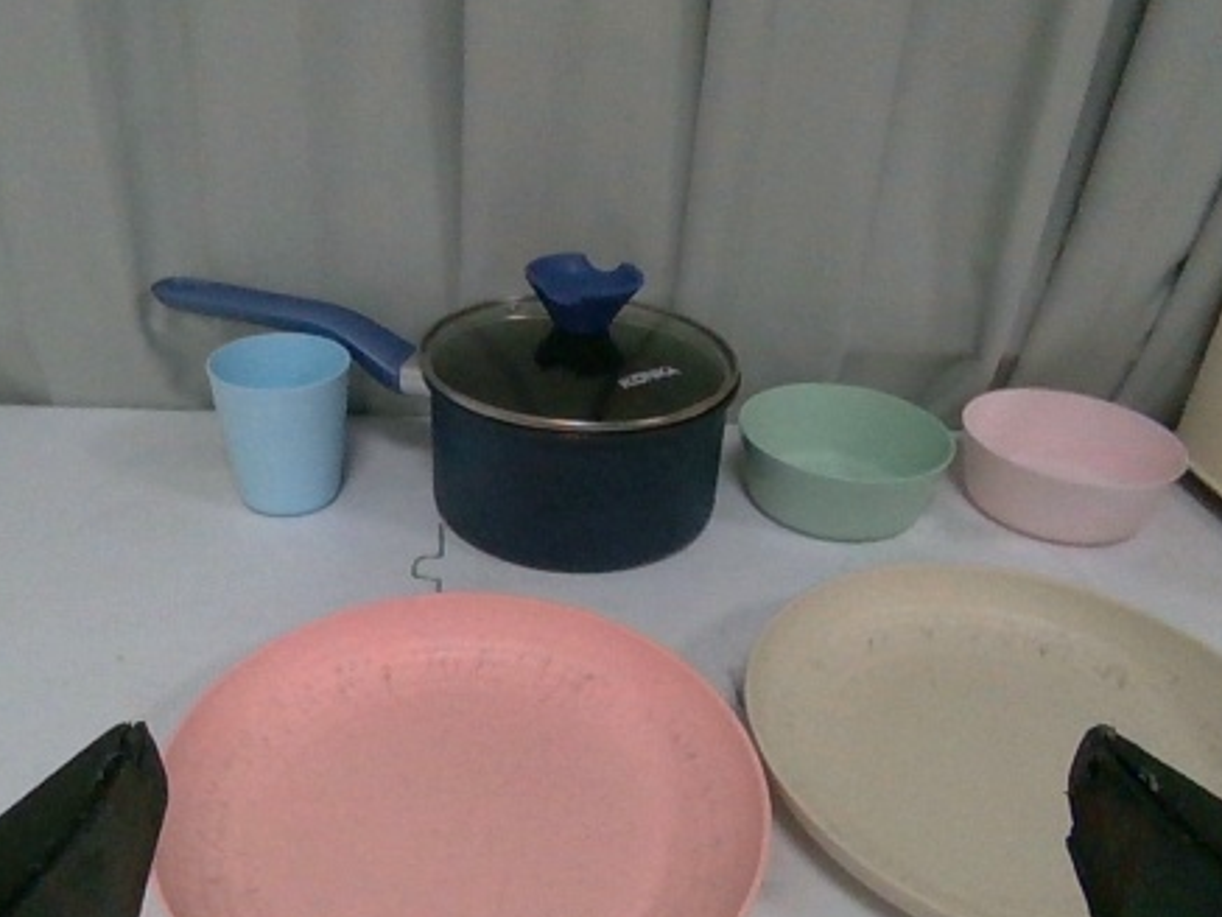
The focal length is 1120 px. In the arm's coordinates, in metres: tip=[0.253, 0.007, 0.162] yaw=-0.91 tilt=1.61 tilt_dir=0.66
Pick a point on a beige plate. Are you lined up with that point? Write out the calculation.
Beige plate: at (1024, 745)
Where the gripper would land if it went straight down: below the picture
Gap right in the picture ~ 0.222 m
Gap up in the picture ~ 0.282 m
Picture right, in the arm's axes = (cos(yaw), sin(yaw)) = (cos(-0.91), sin(-0.91)) = (0.614, -0.790)
Picture up, in the arm's axes = (-sin(yaw), cos(yaw)) = (0.790, 0.614)
Move = gap right * picture right + gap up * picture up = 0.222 * (0.614, -0.790) + 0.282 * (0.790, 0.614) = (0.359, -0.002) m
Target = tip + move = (0.253, 0.007) + (0.359, -0.002) = (0.612, 0.005) m
Length of the move = sqrt(0.359**2 + (-0.002)**2) = 0.359 m
Lined up (within 0.02 m)? 0.359 >= 0.02, so no
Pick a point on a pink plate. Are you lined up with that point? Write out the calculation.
Pink plate: at (459, 814)
Where the gripper would land if it went straight down: below the picture
Gap right in the picture ~ -0.012 m
Gap up in the picture ~ 0.247 m
Picture right, in the arm's axes = (cos(yaw), sin(yaw)) = (cos(-0.91), sin(-0.91)) = (0.614, -0.790)
Picture up, in the arm's axes = (-sin(yaw), cos(yaw)) = (0.790, 0.614)
Move = gap right * picture right + gap up * picture up = -0.012 * (0.614, -0.790) + 0.247 * (0.790, 0.614) = (0.188, 0.161) m
Target = tip + move = (0.253, 0.007) + (0.188, 0.161) = (0.441, 0.168) m
Length of the move = sqrt(0.188**2 + 0.161**2) = 0.248 m
Lined up (within 0.02 m)? 0.248 >= 0.02, so no
